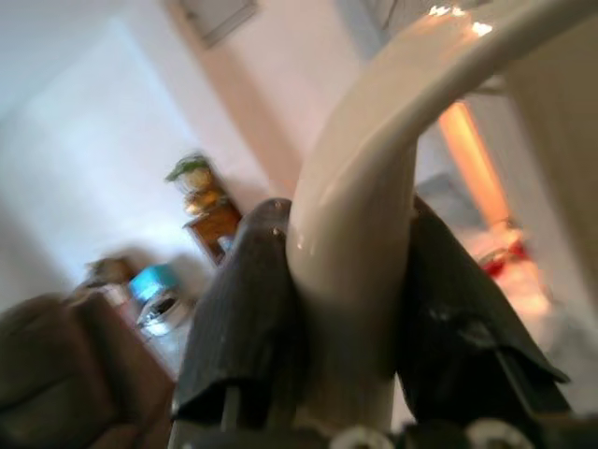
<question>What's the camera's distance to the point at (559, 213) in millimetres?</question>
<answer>~748 millimeters</answer>
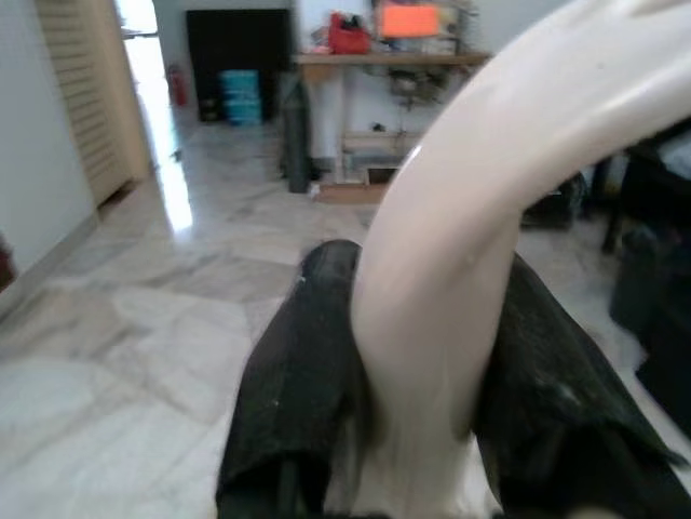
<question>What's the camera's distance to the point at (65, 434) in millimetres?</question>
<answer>~1004 millimeters</answer>
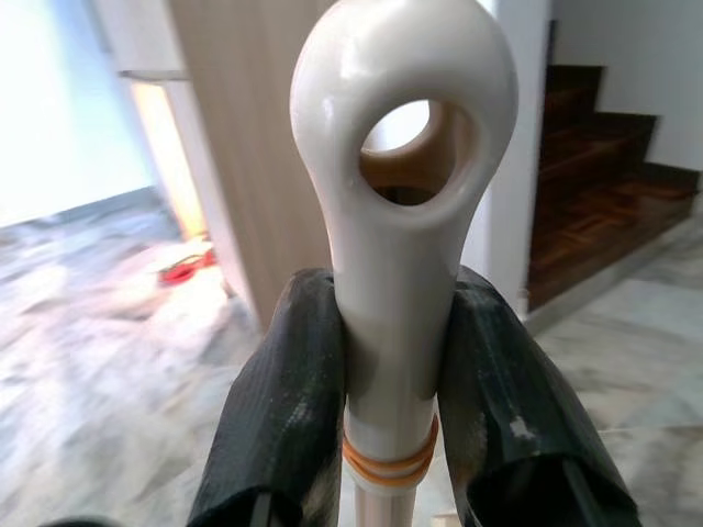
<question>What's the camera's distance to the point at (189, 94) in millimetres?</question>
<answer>~984 millimeters</answer>
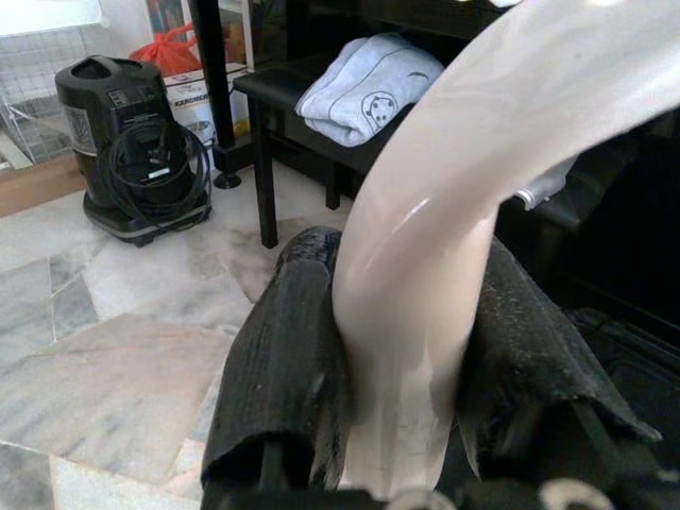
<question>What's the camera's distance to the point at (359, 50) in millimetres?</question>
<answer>~733 millimeters</answer>
